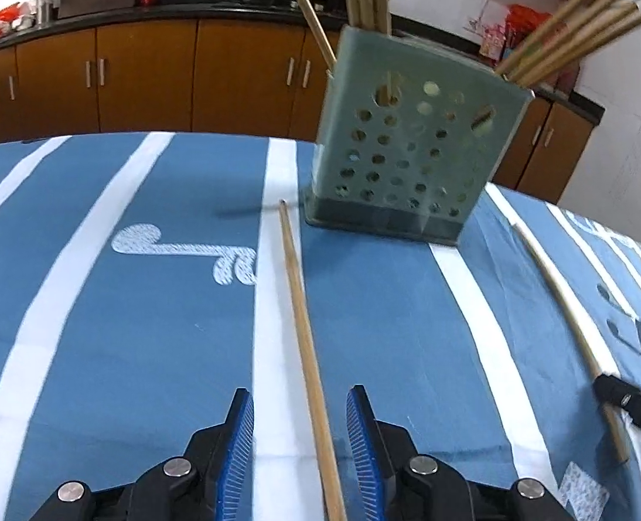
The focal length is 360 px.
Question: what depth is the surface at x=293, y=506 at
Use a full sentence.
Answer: The camera is separated from the surface at x=293, y=506 by 11.6 cm.

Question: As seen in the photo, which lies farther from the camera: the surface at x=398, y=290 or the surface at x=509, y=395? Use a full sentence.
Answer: Of the surface at x=398, y=290 and the surface at x=509, y=395, the more remote from the camera is the surface at x=398, y=290.

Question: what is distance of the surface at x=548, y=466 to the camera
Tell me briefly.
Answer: The depth of the surface at x=548, y=466 is 14.5 cm.

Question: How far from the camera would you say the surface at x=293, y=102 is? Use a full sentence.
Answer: The distance from the camera to the surface at x=293, y=102 is 128.8 cm.

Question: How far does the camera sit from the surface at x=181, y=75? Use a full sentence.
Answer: Along the camera's viewing axis, the surface at x=181, y=75 is 113.0 cm out.

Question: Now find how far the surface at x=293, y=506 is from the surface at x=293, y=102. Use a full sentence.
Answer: Going straight from the surface at x=293, y=102 to the surface at x=293, y=506 covers 136.7 cm.

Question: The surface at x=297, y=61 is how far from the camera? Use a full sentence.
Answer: The range from the camera to the surface at x=297, y=61 is 118.1 cm.

